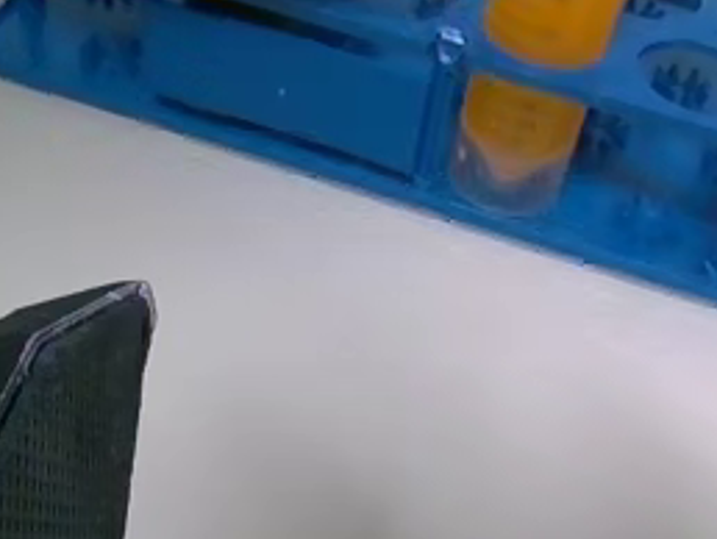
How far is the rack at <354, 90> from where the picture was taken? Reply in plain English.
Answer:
The rack at <354, 90> sits 24.0cm from the camera.
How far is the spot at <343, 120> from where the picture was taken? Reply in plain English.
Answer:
The spot at <343, 120> sits 24.6cm from the camera.
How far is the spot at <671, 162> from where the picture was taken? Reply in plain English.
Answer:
The spot at <671, 162> sits 25.5cm from the camera.
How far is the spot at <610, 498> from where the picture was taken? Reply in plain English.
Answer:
The spot at <610, 498> sits 19.7cm from the camera.
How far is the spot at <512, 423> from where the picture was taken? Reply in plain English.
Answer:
The spot at <512, 423> sits 20.7cm from the camera.
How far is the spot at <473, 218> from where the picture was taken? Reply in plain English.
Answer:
The spot at <473, 218> sits 24.7cm from the camera.
